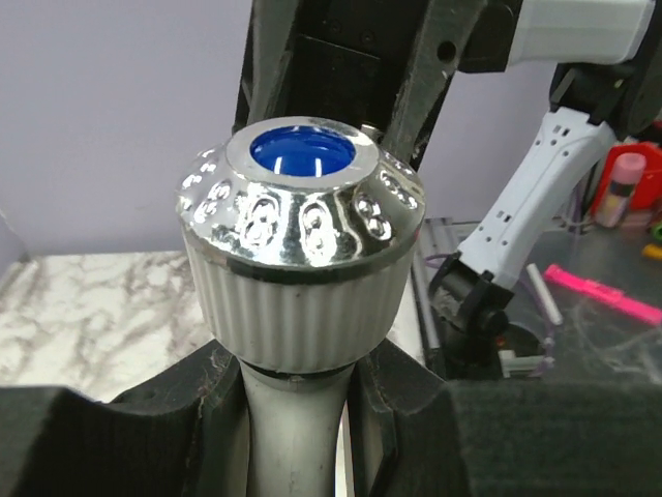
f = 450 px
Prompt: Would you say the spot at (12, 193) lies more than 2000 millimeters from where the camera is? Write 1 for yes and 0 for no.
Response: 0

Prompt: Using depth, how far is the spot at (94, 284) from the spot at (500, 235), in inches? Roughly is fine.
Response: 26 inches.

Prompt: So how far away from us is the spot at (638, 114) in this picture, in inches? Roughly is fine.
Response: 17 inches.

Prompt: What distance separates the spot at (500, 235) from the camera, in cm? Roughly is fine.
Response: 49 centimeters.

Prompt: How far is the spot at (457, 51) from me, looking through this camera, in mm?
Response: 174 millimeters.

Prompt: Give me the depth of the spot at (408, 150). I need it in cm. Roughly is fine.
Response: 17 centimeters.

